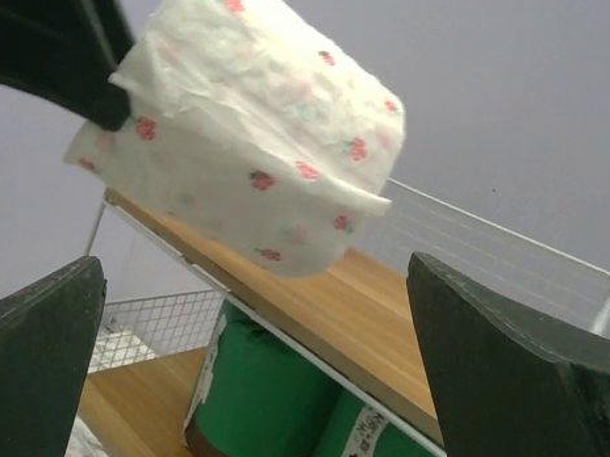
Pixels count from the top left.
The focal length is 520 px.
* **farther-by pixel <531, 21> vs pixel <5, 439>:** 0.52 m
* **pixel <184, 239> observed depth:** 0.32 m
* **deeper object, pixel <317, 447> vs pixel <308, 210>:** pixel <317, 447>
